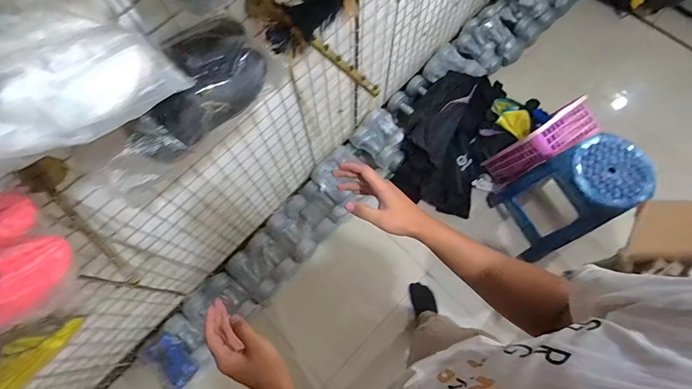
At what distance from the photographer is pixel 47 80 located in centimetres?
35.3

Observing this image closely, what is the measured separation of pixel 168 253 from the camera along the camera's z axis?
1.099 metres

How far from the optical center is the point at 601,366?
258mm

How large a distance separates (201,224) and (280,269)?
17.97 inches

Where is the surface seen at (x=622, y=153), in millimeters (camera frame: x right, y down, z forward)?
(868, -127, 1132)

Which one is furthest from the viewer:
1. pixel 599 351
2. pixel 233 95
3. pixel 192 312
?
pixel 192 312

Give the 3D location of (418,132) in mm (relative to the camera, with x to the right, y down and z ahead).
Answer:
(302, -259, 1502)

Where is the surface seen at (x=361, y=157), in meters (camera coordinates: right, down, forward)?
(0.070, -0.167, 1.627)

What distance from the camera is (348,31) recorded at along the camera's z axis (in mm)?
1037

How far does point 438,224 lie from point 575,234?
100.8cm

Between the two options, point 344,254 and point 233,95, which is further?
point 344,254

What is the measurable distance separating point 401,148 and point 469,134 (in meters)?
0.279

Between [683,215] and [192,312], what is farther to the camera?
[192,312]

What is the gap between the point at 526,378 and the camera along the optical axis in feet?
0.952

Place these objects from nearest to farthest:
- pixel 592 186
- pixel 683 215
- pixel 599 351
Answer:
pixel 599 351
pixel 683 215
pixel 592 186

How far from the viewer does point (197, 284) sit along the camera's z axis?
1391 mm

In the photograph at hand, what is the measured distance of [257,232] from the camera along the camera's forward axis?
1.488 m

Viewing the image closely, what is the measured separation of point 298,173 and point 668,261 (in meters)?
1.179

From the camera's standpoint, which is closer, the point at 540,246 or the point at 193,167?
the point at 193,167

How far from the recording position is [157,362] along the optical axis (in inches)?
51.47

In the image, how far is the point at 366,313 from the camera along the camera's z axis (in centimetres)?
149.4

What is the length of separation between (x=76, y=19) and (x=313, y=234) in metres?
1.197

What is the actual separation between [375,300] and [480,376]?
1186mm
